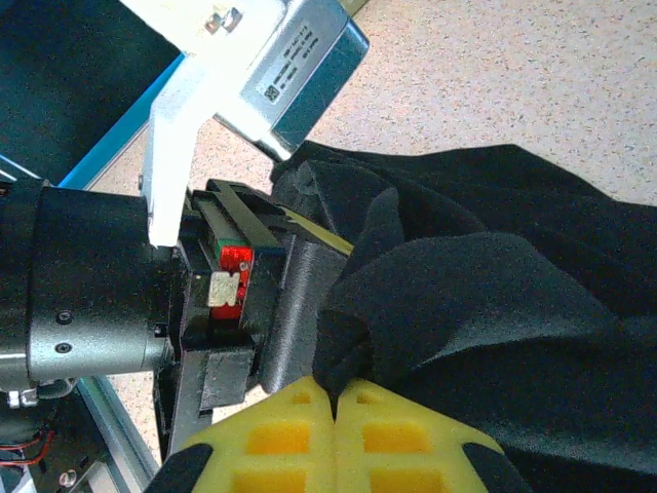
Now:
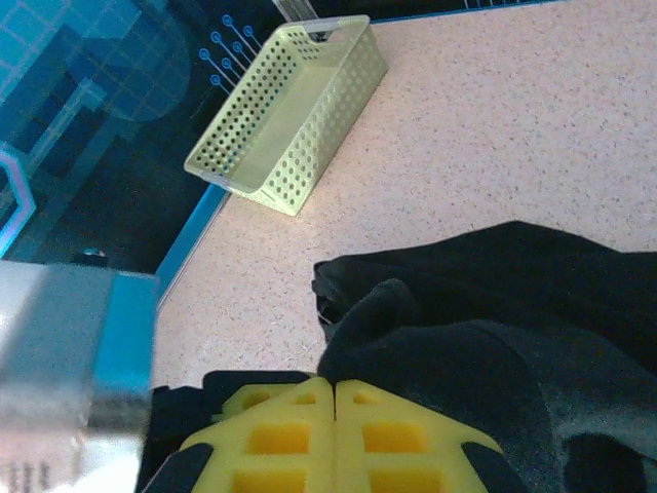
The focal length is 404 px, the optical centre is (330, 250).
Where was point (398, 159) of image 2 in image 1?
[396, 63]
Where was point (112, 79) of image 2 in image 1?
out of view
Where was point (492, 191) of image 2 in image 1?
[493, 115]
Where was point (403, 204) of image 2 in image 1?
[390, 113]
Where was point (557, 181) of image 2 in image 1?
[569, 116]
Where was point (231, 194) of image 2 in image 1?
hidden
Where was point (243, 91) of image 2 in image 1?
out of view
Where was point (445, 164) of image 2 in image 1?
[447, 77]
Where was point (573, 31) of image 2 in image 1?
out of view
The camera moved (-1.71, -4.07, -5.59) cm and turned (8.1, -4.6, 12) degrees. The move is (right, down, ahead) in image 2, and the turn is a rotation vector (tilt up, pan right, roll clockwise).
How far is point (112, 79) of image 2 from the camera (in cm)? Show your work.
Same point in image 1: out of view, so can't triangulate
Depth by eye ≈ 58.2 cm
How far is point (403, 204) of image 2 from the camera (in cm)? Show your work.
Same point in image 1: (390, 113)
Lens distortion: small
Corrected for the turn = (390, 113) rotated by (-8.1, 4.6, -12) degrees = (397, 160)
Disparity in y = 160 − 204 = -44 px
Pixels from centre = 160 − 250 = -90 px
Depth = (focal length × move down − pixels from centre × move ahead) / disparity = (404 × (-4.07) − (-90) × (-5.59)) / (-44) = (-1644.28 − 503.1) / (-44) = -2147.38 / (-44) = 48.8 cm
